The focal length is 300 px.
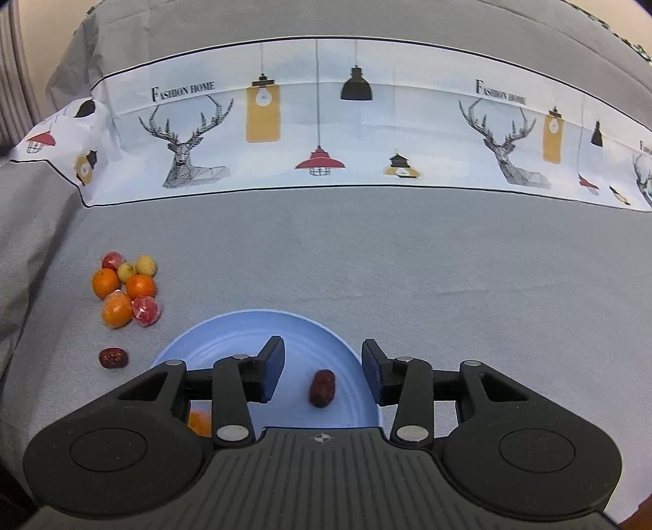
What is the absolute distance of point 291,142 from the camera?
498 mm

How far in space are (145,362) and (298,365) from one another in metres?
0.157

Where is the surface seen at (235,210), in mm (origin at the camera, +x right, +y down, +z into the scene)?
(-125, -89, 412)

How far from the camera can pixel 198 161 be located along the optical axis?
19.41 inches

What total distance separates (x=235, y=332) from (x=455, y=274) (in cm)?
24.5

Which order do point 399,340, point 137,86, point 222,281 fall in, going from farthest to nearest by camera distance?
point 137,86 → point 222,281 → point 399,340

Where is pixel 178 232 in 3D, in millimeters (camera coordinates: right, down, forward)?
(-200, -57, 384)

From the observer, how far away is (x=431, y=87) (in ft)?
1.504

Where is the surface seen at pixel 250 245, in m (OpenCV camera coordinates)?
(-0.091, -0.035, 0.365)

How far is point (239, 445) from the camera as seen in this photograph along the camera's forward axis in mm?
54

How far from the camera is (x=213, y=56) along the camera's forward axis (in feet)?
1.370

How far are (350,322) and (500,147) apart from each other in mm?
495

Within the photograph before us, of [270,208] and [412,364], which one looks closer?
[412,364]

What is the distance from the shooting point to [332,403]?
232 millimetres

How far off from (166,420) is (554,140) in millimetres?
764

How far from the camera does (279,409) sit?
0.232m

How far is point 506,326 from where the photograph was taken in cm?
27.9

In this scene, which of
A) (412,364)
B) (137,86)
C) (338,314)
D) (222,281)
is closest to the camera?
(412,364)

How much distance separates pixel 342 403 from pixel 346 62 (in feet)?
1.697

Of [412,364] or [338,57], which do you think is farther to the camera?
[338,57]

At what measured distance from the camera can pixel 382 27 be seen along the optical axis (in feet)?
1.311

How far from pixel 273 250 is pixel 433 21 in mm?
498

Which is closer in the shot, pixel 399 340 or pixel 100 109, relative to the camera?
pixel 399 340
